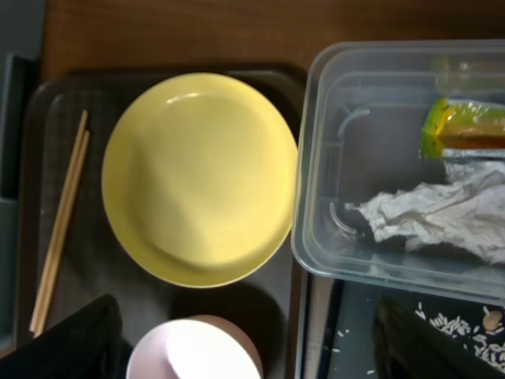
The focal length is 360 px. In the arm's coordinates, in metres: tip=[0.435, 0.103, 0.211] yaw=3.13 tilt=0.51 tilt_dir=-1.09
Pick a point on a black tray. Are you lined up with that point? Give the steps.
Black tray: pixel (259, 302)
Spot straight below the gripper: (294, 260)
Error right in the picture: about -0.044 m
Error up in the picture: about -0.056 m
Picture right, in the arm's axes = (cos(yaw), sin(yaw)) = (cos(3.13), sin(3.13)) = (-1.000, 0.012)
Picture up, in the arm's axes = (-sin(yaw), cos(yaw)) = (-0.012, -1.000)
Move = error right * picture right + error up * picture up = -0.044 * (-1.000, 0.012) + (-0.056) * (-0.012, -1.000) = (0.045, 0.055) m
Target = tip + move = (0.435, 0.103) + (0.045, 0.055) = (0.480, 0.158) m
Length of the move = sqrt(0.045^2 + 0.055^2) = 0.071 m
Lined up (within 0.02 m)? 0.071 >= 0.02, so no
